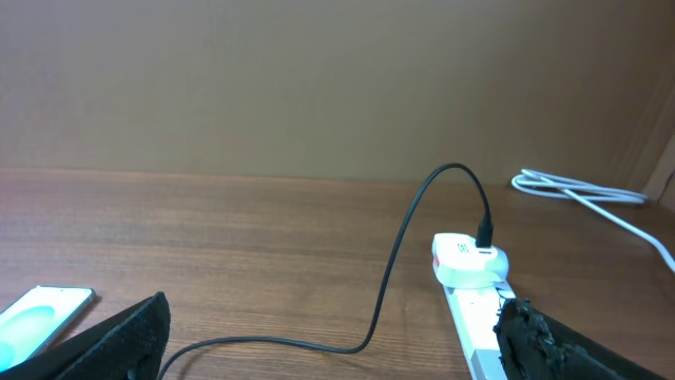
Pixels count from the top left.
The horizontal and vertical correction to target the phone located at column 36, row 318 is 279 millimetres left and 170 millimetres down.
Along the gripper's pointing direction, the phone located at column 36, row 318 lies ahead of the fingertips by 164 millimetres.
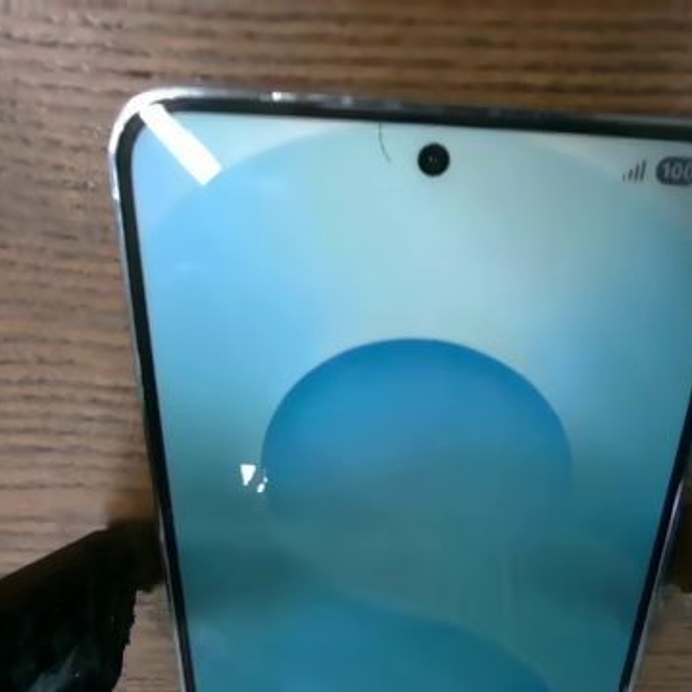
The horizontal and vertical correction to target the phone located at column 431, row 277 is 1 millimetre right and 47 millimetres up.
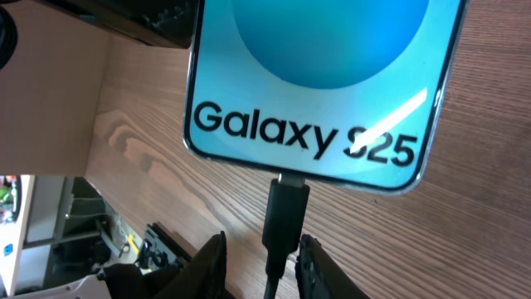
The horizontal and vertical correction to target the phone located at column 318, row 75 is 15 millimetres right and 59 millimetres up.
